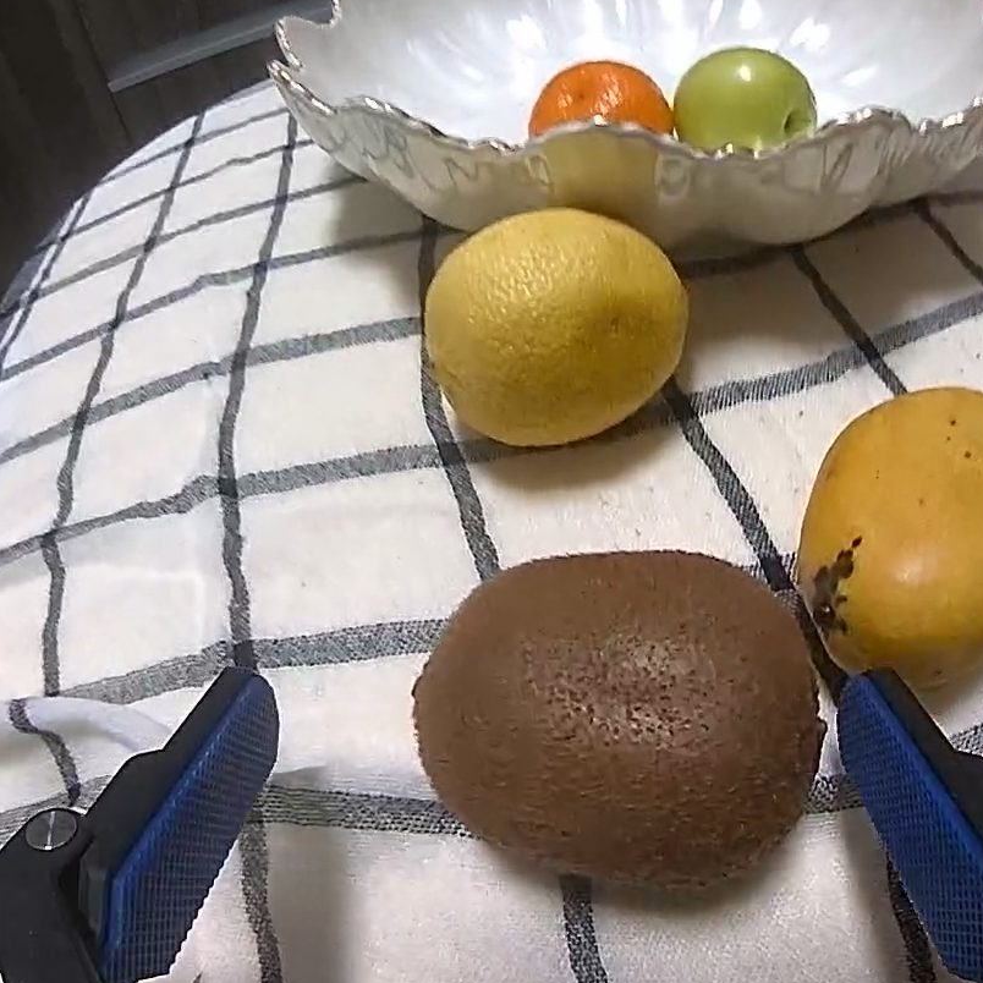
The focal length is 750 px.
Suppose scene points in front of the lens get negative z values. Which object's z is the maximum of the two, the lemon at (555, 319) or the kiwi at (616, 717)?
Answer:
the kiwi
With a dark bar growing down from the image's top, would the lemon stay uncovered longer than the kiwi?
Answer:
no
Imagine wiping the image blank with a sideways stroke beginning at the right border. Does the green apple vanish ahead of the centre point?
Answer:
yes
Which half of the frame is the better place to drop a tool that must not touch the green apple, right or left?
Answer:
left
